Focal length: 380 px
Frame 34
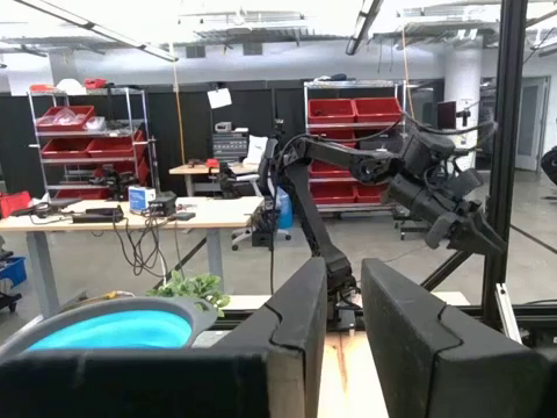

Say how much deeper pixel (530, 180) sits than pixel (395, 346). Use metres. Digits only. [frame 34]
4.97
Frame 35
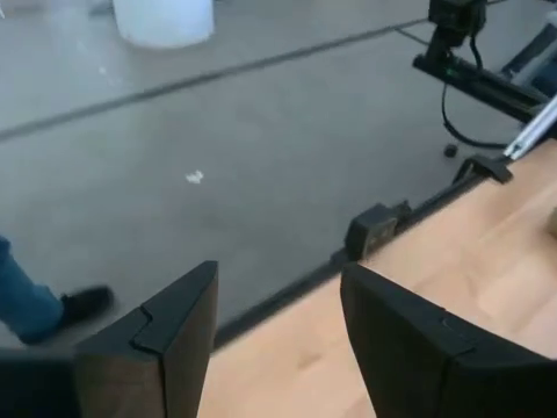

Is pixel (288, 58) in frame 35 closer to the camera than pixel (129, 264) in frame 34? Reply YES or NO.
YES.
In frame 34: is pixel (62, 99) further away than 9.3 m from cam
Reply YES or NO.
NO.
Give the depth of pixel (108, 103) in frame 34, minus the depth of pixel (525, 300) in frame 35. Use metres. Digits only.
4.45
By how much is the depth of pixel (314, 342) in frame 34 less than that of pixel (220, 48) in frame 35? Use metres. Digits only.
2.58
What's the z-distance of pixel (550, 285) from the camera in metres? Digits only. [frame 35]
0.43
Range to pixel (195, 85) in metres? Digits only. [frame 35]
2.29
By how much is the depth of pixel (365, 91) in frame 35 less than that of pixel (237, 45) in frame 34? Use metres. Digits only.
2.69
